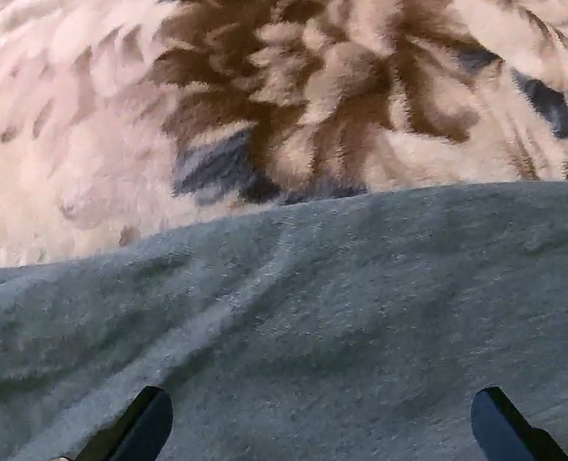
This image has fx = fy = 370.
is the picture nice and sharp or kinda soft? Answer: it's kinda soft, with the fine detail looking a bit smeared.
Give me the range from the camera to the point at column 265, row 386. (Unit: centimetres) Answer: 11.7 centimeters.
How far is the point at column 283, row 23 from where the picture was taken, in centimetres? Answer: 16.2 centimeters.
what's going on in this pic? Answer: a plain grey-blue cloth lies over a fuzzy floral fabric in pink, cream and brown, with dark gripper tips at the bottom corners.
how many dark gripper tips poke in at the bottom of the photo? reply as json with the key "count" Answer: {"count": 2}
